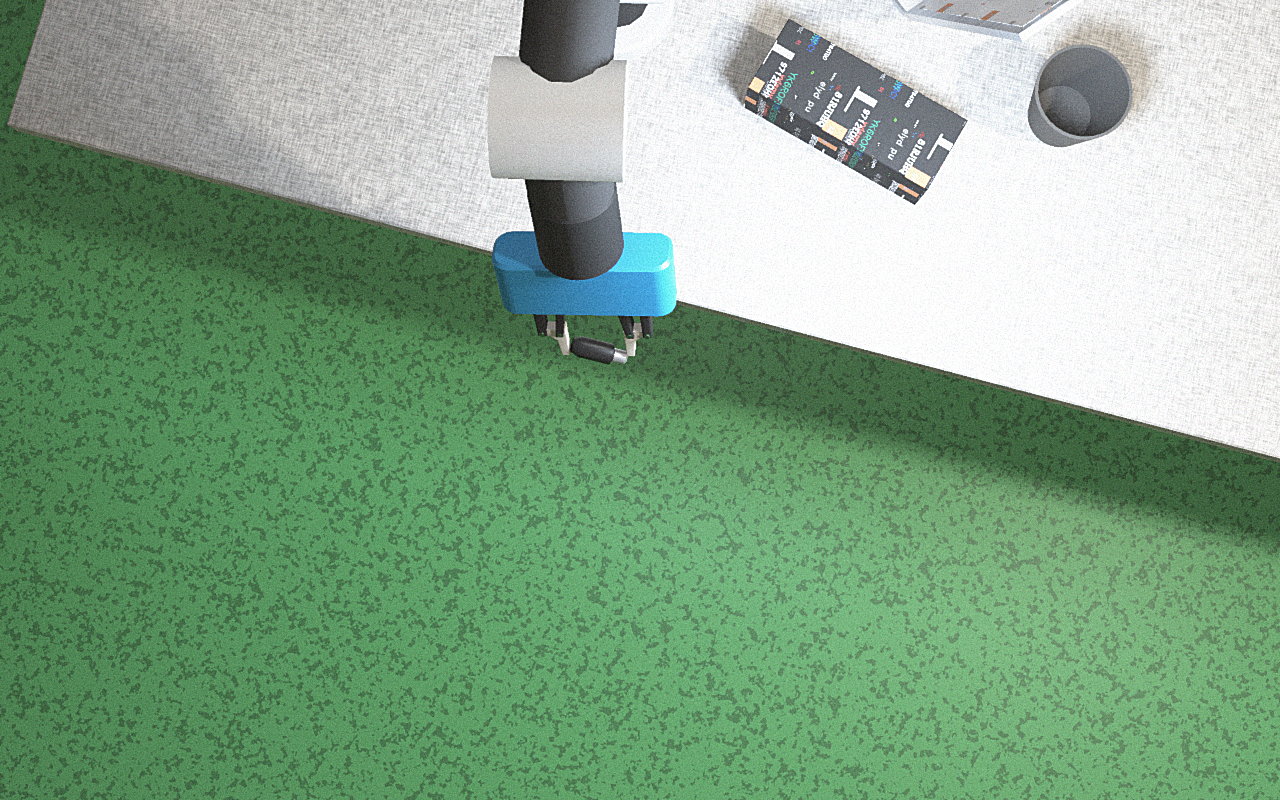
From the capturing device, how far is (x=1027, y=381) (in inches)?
54.28

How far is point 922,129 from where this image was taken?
1.334 metres

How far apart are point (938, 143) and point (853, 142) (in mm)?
77

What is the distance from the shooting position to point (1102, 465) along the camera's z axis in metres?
2.262

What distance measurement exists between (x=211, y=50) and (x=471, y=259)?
90.3 cm

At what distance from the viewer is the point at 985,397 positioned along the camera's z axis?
2.271 metres

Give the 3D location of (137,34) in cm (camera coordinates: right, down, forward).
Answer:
(-48.4, -35.2, 141.0)

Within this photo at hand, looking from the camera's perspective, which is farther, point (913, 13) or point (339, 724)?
point (339, 724)

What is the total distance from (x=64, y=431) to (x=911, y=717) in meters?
1.375

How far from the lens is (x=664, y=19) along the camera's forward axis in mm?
1375

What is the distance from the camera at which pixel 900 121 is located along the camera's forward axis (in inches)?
52.56

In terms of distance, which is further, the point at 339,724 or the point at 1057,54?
the point at 339,724

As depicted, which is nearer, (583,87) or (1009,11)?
(583,87)

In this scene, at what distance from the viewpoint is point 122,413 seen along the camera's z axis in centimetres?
226.9

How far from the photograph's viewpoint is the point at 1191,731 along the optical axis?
2225 millimetres

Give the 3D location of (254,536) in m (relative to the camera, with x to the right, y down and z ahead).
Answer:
(-0.593, 0.210, 2.252)

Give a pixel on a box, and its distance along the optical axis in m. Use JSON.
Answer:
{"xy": [853, 112], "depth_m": 1.336}

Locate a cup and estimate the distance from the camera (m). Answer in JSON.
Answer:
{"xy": [1079, 96], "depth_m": 1.400}

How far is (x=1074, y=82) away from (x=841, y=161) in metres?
0.233
